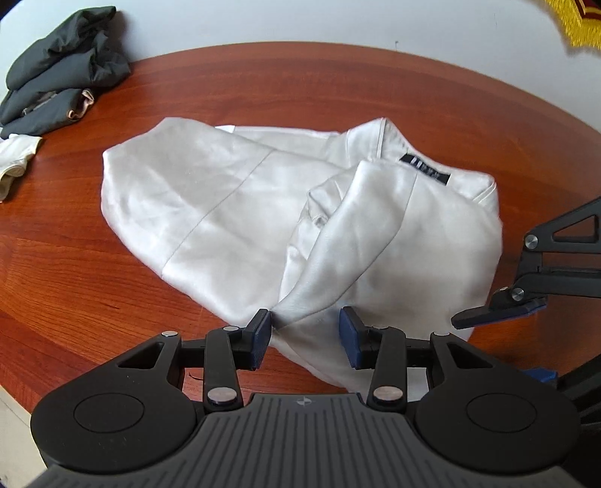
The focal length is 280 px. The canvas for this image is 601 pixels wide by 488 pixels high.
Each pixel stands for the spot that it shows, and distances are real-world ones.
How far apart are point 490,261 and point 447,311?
0.160 ft

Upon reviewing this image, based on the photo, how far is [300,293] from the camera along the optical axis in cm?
13.8

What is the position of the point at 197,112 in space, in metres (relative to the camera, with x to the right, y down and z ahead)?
(-0.133, -0.177, 0.310)

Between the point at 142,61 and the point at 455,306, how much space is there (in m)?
0.745

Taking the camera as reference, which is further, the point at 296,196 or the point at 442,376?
the point at 296,196

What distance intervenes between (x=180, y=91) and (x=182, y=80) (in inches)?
1.74

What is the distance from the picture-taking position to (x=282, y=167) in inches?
9.27

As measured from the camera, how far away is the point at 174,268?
0.178m

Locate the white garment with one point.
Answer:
[210, 210]

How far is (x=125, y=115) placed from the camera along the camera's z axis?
0.329 metres

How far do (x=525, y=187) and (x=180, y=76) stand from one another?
541mm

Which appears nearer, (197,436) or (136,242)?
(197,436)

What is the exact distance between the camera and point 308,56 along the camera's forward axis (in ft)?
1.305

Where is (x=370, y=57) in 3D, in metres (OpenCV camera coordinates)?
(0.121, -0.347, 0.403)

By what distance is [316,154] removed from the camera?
0.256 m

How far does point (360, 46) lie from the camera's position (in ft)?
1.419

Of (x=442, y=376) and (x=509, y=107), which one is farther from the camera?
(x=509, y=107)

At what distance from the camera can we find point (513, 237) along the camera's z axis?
215mm
